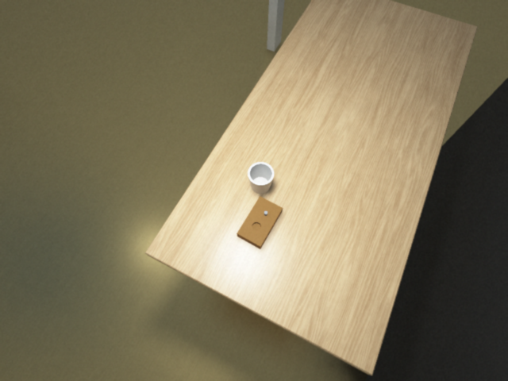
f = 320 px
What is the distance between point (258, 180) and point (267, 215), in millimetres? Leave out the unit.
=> 100
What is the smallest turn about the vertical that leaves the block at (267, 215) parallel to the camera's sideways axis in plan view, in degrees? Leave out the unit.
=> 60
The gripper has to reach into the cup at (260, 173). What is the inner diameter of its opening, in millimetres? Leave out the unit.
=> 51
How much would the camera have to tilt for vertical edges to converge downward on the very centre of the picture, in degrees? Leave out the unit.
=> 25
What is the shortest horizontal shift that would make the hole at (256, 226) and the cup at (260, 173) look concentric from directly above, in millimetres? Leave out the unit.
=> 112
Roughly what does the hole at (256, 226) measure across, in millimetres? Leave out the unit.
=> 20
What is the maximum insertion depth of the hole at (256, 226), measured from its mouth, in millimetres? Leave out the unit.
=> 7
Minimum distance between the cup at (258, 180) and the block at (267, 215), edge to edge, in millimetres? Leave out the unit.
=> 12
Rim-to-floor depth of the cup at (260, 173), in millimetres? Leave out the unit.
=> 56
